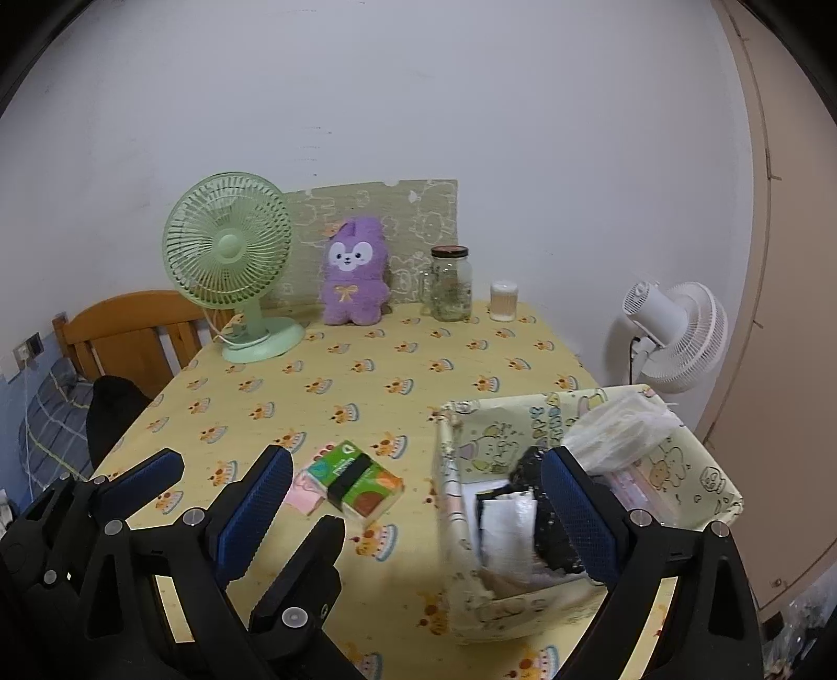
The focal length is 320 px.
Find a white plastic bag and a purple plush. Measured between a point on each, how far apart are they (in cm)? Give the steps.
White plastic bag: at (623, 429), depth ≈ 16.5 cm
Purple plush: at (356, 275), depth ≈ 59.4 cm
Difference across the image ≈ 31.6 cm
Depth difference = 59.4 - 16.5 = 42.9 cm
Distance = √(difference across the image² + depth difference²) = √(31.6² + 42.9²) = 53.3 cm
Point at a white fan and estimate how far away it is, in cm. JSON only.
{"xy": [675, 335], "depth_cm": 56.2}
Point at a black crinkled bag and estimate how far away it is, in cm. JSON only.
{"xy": [550, 529], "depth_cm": 17.7}
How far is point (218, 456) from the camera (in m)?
0.316
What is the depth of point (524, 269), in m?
0.698
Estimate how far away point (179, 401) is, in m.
0.409
